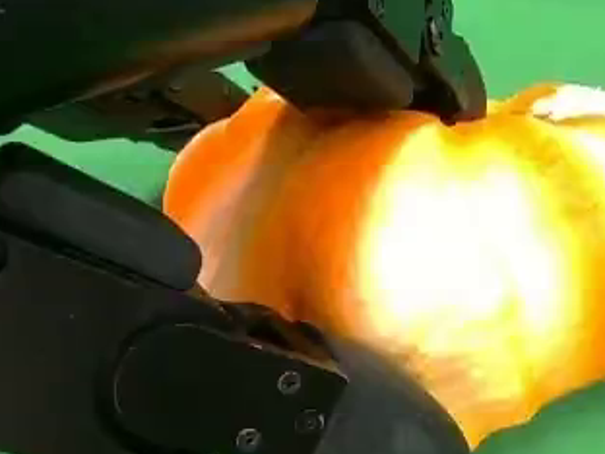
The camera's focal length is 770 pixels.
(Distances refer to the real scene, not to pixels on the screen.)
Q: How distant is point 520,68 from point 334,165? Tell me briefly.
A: The estimated distance from point 520,68 to point 334,165 is 11.7 cm.
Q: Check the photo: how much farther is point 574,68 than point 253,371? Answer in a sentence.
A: Seen from the camera, point 574,68 lies further off than point 253,371 by about 12.7 cm.
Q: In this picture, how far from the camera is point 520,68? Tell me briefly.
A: The distance between the lens and point 520,68 is 22.2 cm.
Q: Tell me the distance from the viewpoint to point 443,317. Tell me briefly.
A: The image puts point 443,317 at a depth of 11.9 cm.
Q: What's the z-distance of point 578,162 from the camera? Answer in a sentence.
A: Relative to the camera, point 578,162 sits at a depth of 13.3 cm.
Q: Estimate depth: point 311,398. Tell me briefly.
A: The depth of point 311,398 is 9.5 cm.
